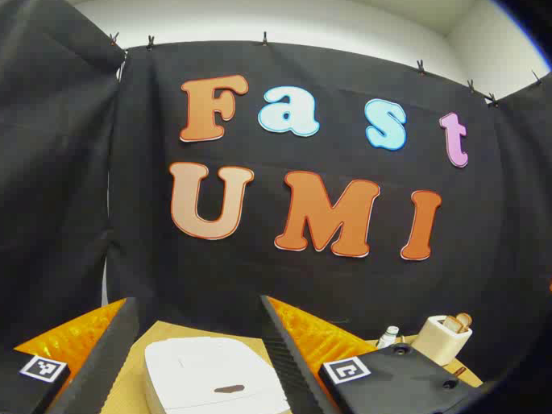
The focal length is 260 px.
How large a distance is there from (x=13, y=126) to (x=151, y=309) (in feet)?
3.219

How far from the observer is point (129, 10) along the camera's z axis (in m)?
0.854

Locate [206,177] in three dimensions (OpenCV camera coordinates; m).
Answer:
(-0.251, -0.123, 0.913)

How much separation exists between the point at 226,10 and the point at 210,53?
1.315ft

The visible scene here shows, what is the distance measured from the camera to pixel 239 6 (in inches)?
38.52

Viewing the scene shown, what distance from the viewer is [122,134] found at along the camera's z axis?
2.932ft

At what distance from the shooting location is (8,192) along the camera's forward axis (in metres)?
0.403

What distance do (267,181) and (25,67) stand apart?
0.936 metres

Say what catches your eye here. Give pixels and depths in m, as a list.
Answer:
- closed white rice cooker (213,391): 0.390 m

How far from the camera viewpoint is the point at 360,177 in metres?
0.940

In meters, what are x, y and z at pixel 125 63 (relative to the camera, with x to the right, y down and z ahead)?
(-0.663, -0.799, 0.897)

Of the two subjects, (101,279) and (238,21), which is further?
(238,21)

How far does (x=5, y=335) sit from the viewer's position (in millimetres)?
327

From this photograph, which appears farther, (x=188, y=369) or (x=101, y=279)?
(x=101, y=279)

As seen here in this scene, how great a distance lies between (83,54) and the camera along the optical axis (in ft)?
2.025

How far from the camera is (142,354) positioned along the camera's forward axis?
1.833 feet

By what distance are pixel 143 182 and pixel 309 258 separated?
72.3 cm

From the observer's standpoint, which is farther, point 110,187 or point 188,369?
point 110,187
